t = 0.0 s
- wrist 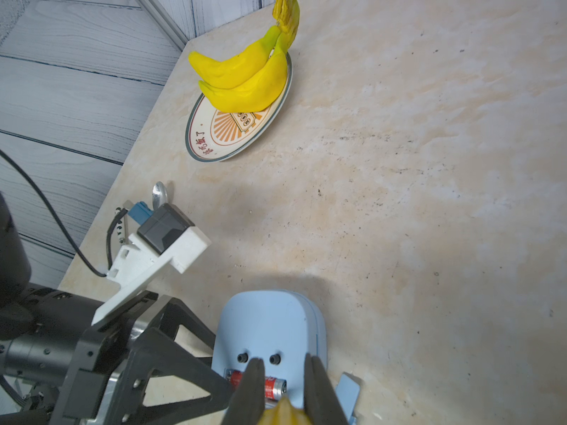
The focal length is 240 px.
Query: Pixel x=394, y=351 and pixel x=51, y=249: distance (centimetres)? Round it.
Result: 66 centimetres
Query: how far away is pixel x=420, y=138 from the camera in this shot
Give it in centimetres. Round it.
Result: About 22 centimetres.
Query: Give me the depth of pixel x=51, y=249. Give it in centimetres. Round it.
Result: Depth: 50 centimetres.
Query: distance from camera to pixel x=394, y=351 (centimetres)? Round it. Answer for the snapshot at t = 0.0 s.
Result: 17 centimetres from the camera.
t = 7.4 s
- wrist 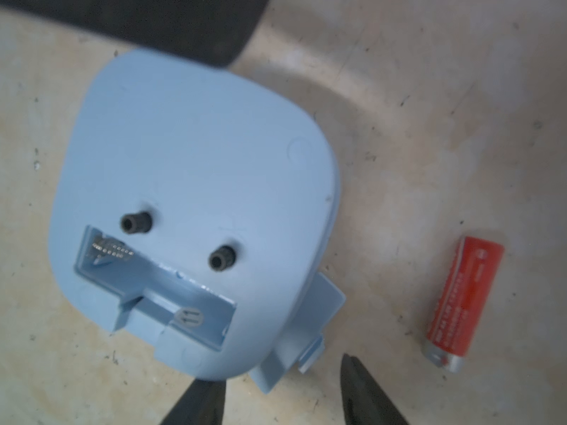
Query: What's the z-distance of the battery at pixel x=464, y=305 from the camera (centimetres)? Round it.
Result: 8 centimetres, roughly.
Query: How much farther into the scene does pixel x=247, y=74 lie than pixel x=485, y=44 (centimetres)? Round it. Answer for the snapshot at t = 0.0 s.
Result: Something like 8 centimetres.
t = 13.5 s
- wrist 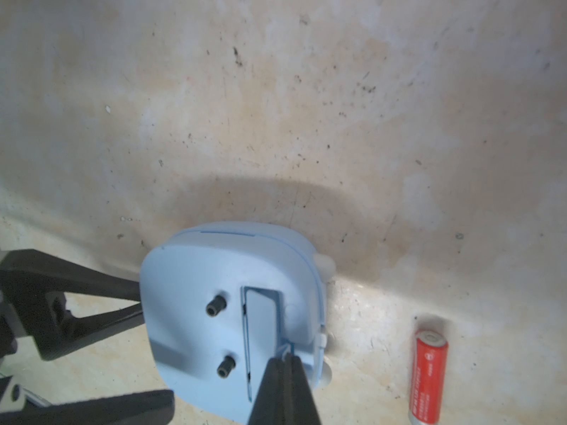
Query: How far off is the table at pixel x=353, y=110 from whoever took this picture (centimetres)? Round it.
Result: Estimated at 11 centimetres.
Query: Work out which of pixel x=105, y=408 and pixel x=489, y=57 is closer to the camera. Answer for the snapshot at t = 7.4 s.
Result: The nearer one is pixel x=489, y=57.
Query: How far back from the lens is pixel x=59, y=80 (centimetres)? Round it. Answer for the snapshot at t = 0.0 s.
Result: Around 50 centimetres.
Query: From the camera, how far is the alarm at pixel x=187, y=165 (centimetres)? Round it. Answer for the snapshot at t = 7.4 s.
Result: It's about 7 centimetres away.
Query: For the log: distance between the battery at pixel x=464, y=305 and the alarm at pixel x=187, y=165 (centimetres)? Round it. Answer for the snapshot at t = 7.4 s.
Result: Roughly 10 centimetres.
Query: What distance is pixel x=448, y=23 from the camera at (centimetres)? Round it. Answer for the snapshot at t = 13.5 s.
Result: I'd estimate 9 centimetres.
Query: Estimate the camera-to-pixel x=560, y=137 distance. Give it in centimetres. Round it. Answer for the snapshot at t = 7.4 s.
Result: About 9 centimetres from the camera.
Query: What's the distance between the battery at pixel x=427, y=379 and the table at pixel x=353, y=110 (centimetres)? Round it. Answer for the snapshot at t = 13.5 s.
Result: It comes to 12 centimetres.
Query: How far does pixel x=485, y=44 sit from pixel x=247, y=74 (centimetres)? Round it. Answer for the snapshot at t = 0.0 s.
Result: About 24 centimetres, straight-line.
